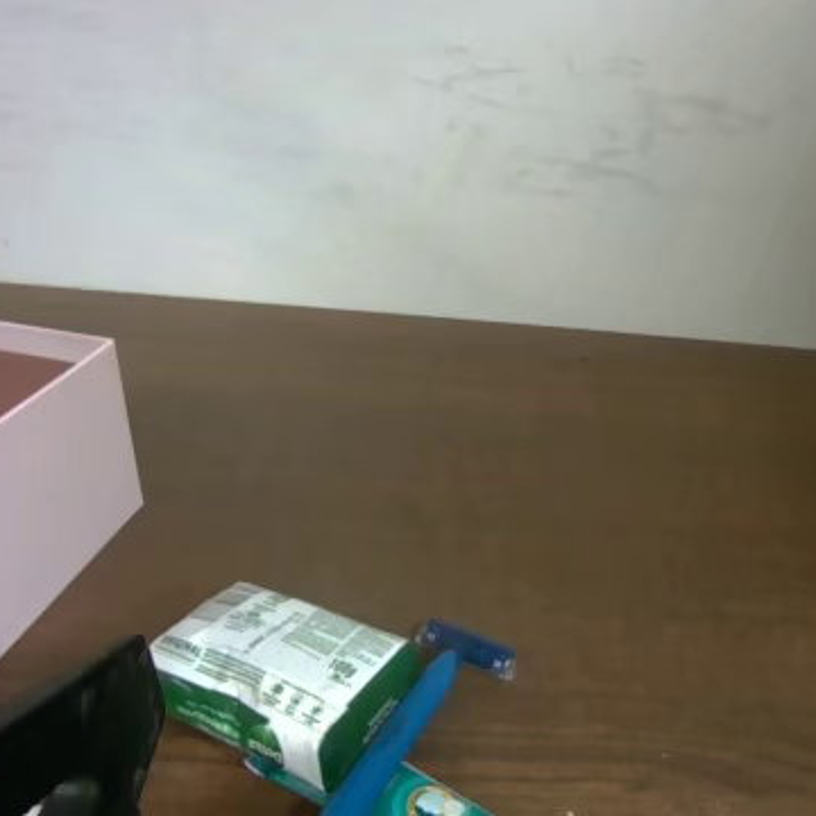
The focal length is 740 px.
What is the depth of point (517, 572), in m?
0.361
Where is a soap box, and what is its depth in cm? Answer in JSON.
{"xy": [286, 678], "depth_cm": 24.7}
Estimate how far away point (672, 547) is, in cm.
39.1
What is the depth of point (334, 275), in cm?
60.4
